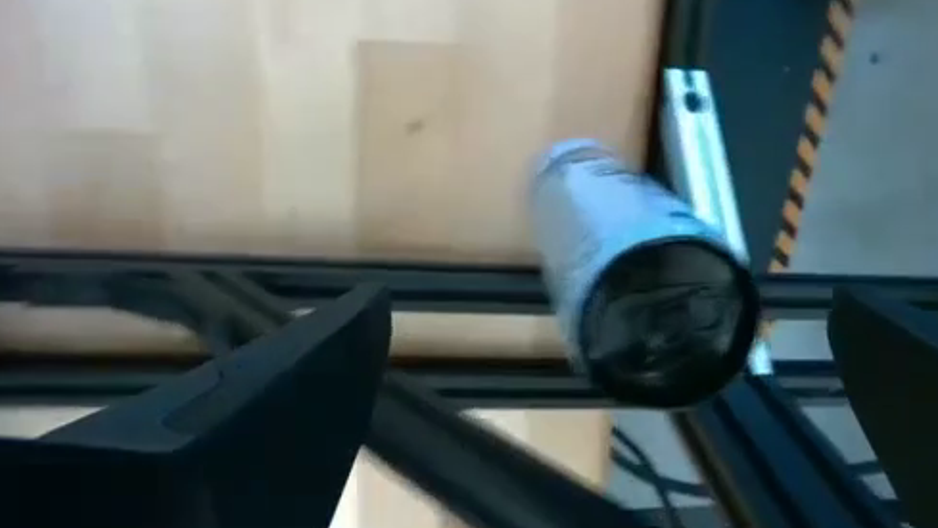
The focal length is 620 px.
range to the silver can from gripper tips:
0.06 m.
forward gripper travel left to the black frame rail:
0.18 m.
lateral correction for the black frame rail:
Left.
